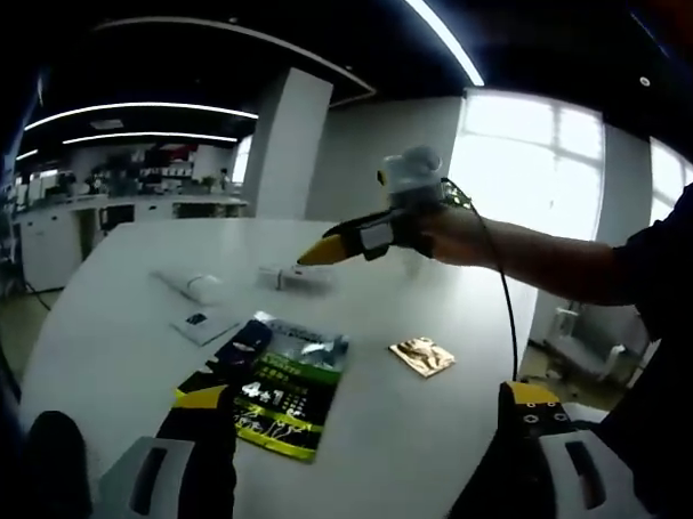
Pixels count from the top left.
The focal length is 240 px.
Prompt: Of the two, the green-and-black sachet @ (272, 384) and the small sachet @ (206, 324), which one is farther back?
Response: the small sachet

Prompt: please estimate depth for the spot at pixel (287, 301)
(Unit: millimeters) Spell it out.
Response: three hundred thirty-four millimetres

Prompt: What's the depth to the gold sachet @ (421, 355) in millimeters? Spell it out.
Response: two hundred fifty-one millimetres

Prompt: how far behind the spot at pixel (355, 289), depth-wise, is the spot at pixel (354, 121) in millimeters? Spell it out.
Response: two thousand eight hundred seventy-nine millimetres

Prompt: The spot at pixel (418, 297) closer than 600 millimetres to the lens? Write 1 for yes and 0 for no.
Response: 1

Prompt: Tell which is farther away: the spot at pixel (256, 160) or the spot at pixel (443, 451).
Response: the spot at pixel (256, 160)

